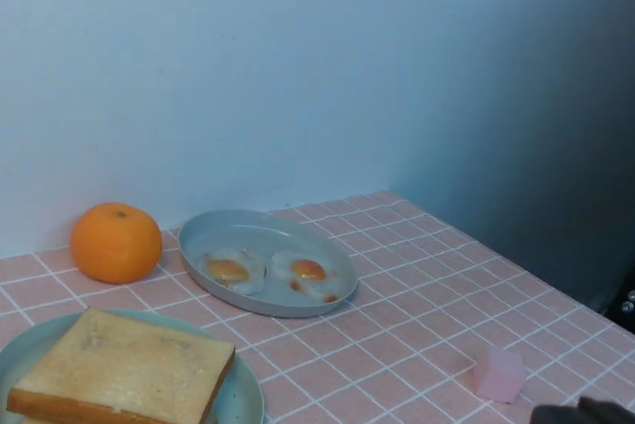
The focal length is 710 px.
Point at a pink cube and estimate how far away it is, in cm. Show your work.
Position in the image: (500, 370)
Edges: (474, 369), (524, 381)
Apparent size = √((524 − 474)² + (381 − 369)²) = 51 px
Physical size ≈ 4.4 cm
Distance = focal length × physical size / apparent size = 710 × 4.4 / 51 = 61.3 cm
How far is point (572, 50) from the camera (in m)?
1.150
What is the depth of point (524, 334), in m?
0.755
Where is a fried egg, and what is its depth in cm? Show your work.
Position in the image: (235, 268)
Edges: (206, 253), (264, 280)
Apparent size = √((264 − 206)² + (280 − 253)²) = 64 px
Physical size ≈ 6.5 cm
Distance = focal length × physical size / apparent size = 710 × 6.5 / 64 = 72.1 cm
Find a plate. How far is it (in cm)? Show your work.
Position in the image: (224, 228)
Edges: (179, 237), (352, 292)
Apparent size = √((352 − 179)² + (292 − 237)²) = 182 px
Physical size ≈ 18.1 cm
Distance = focal length × physical size / apparent size = 710 × 18.1 / 182 = 70.6 cm
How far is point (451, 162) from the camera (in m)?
1.076
